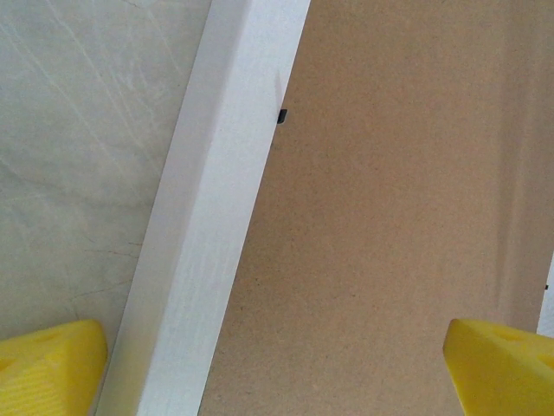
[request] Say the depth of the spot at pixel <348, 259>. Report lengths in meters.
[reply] I'd say 0.165 m.
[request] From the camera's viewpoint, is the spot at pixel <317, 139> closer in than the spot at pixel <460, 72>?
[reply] yep
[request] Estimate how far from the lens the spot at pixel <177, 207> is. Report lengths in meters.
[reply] It's about 0.090 m away.
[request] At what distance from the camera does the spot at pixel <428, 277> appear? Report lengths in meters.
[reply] Depth: 0.216 m.
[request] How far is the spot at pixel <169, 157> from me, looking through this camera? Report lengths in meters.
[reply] Depth: 0.100 m.
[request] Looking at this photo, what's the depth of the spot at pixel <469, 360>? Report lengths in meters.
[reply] 0.083 m, roughly.
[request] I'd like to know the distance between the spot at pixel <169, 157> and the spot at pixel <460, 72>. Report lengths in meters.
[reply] It comes to 0.194 m.
